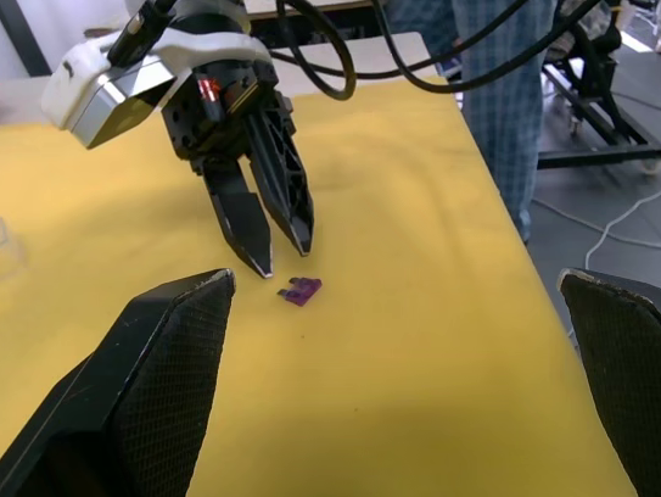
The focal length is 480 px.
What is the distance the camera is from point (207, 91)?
0.782 feet

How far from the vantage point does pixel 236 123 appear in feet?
0.817

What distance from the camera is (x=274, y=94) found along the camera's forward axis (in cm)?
25.1

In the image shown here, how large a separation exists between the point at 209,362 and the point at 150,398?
24 millimetres

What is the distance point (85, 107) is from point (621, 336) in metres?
0.216

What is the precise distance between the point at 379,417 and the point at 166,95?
18.6cm

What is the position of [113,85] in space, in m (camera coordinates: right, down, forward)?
(-0.090, -0.068, 0.205)

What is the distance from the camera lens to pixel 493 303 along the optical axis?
23.2 cm

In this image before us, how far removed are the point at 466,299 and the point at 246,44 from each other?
0.560ft

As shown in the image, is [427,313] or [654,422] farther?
[427,313]

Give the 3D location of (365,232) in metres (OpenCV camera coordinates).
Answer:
(0.022, -0.010, 0.293)

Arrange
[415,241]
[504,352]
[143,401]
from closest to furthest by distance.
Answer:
[143,401] → [504,352] → [415,241]

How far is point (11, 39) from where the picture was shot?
3.590 ft

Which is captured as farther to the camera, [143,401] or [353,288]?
[353,288]

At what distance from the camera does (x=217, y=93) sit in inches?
9.48

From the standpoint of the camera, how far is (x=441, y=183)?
0.327 m

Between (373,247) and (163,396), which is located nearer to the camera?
(163,396)

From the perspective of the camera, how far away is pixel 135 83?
211mm

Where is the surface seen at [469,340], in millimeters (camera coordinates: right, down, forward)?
(63, 42, 217)

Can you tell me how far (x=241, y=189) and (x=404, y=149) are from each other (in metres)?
0.149

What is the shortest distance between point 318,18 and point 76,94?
106 mm

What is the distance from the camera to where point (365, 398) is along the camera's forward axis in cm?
20.1

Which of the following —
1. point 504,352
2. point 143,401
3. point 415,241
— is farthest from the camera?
point 415,241
